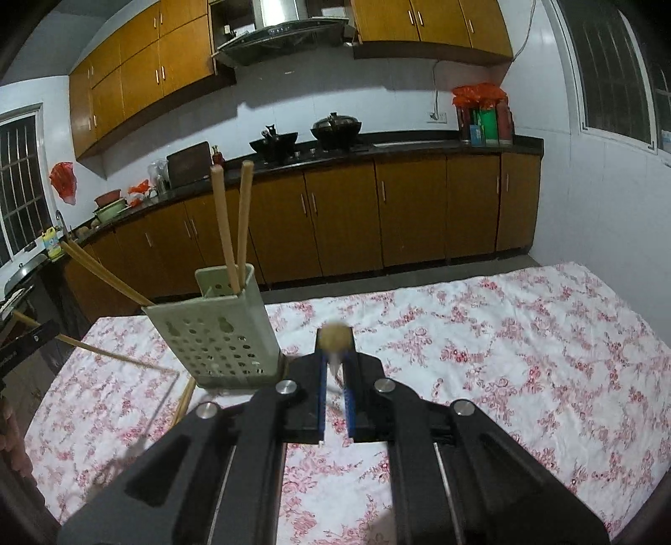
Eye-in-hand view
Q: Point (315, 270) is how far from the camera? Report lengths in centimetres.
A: 161 cm.
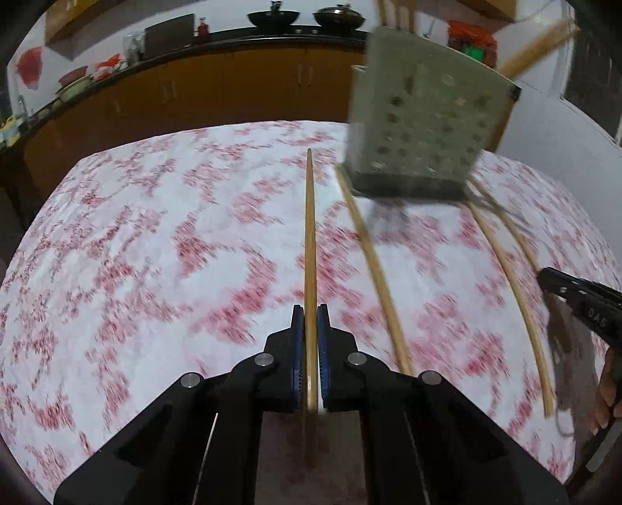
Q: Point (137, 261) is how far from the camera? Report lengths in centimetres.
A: 15 cm.
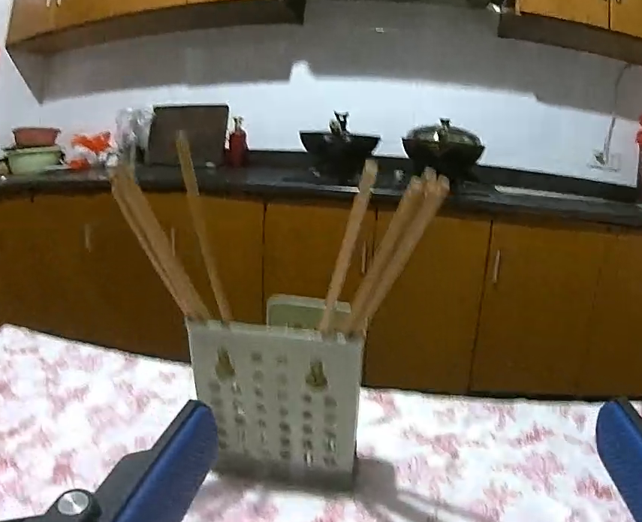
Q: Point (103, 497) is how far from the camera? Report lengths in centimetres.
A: 8 cm.
